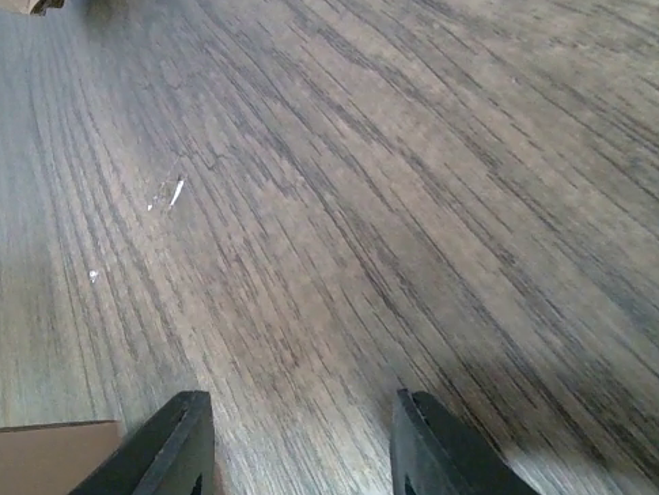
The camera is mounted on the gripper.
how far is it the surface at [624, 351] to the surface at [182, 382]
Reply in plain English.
The distance from the surface at [624, 351] to the surface at [182, 382] is 4.6 inches.

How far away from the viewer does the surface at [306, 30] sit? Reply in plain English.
From the look of it, the surface at [306, 30] is 5.6 inches from the camera.

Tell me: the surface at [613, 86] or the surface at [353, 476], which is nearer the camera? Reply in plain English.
The nearer to the camera, of the surface at [613, 86] and the surface at [353, 476], is the surface at [613, 86].

